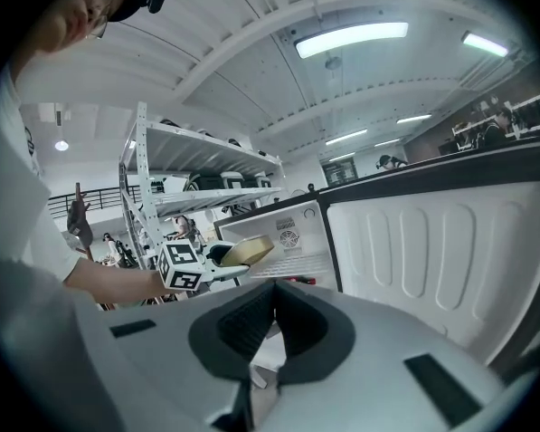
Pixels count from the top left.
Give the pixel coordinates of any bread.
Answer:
not in view
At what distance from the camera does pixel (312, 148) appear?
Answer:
roughly 4.0 metres
